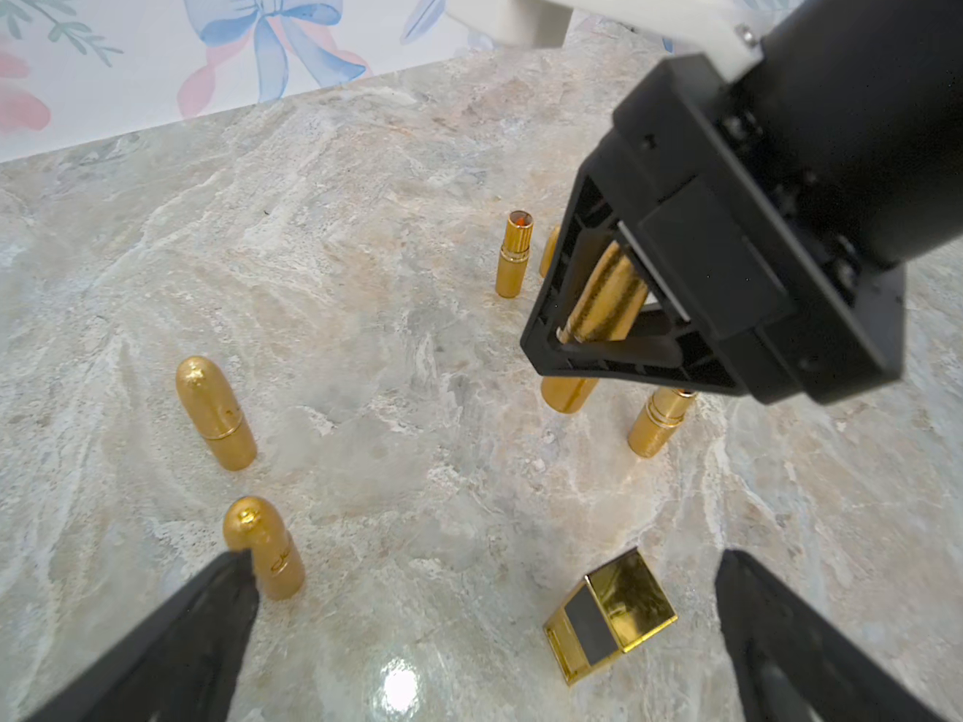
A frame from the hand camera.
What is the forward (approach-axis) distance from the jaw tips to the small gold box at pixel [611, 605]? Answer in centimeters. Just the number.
3.7
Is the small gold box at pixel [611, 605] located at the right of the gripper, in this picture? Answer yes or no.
yes
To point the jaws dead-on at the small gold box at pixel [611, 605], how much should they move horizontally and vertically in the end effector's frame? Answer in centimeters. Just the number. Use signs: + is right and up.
4.0, -6.9
